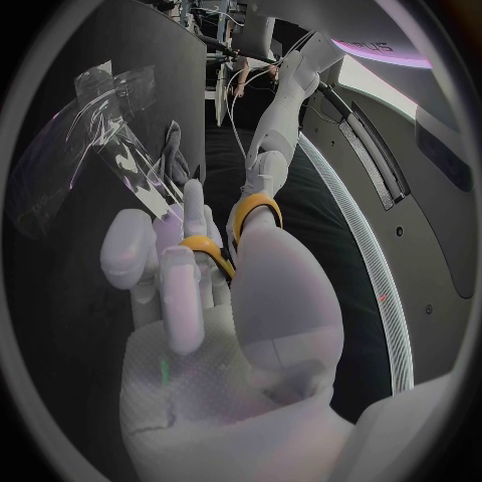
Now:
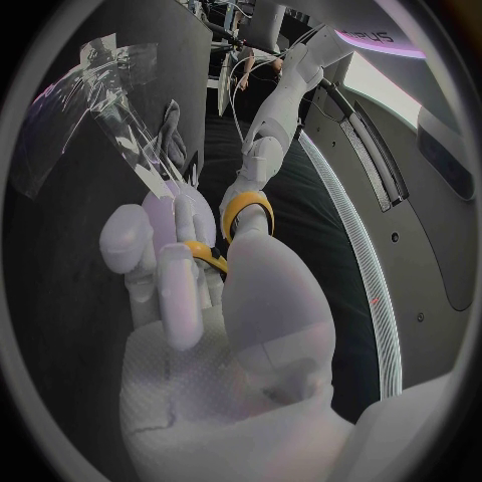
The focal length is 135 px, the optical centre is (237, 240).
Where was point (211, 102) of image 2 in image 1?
[209, 114]
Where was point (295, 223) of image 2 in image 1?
[300, 227]
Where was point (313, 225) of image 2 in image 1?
[318, 227]
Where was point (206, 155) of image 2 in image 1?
[207, 166]
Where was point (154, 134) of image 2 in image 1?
[156, 157]
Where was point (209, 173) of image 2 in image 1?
[212, 184]
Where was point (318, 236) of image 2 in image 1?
[323, 238]
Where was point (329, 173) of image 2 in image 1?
[330, 172]
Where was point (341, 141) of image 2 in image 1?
[340, 141]
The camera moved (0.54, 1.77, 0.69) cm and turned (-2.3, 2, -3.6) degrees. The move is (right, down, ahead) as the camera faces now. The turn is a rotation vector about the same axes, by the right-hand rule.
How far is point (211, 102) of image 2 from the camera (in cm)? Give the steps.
Match in image 1: (209, 114)
Lens distortion: too large to triangulate
Depth ~ 204.2 cm
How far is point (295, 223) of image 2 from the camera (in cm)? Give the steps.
Match in image 1: (300, 227)
Lens distortion: small
With the camera's turn undone = (300, 227) rotated by (2.3, -2, 3.6) degrees = (295, 226)
Parallax in y = 226 - 223 = 3 px, too small to triangulate
Depth ~ 118.4 cm
